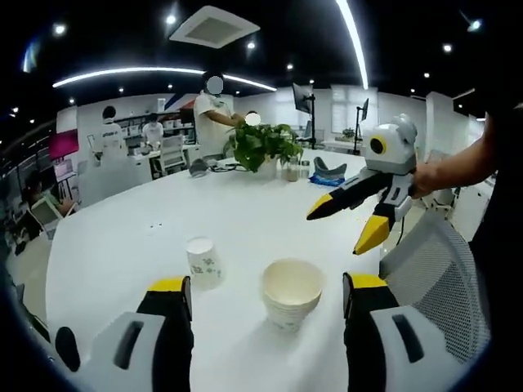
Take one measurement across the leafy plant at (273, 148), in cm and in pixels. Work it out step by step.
Physical span ≈ 38.1 cm
Edges: (226, 145), (301, 150)
Apparent span = sqrt((301 - 226)^2 + (150 - 145)^2) = 75 px
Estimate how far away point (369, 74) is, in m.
3.350
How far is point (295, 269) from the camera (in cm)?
20.2
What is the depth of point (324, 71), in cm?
392.2
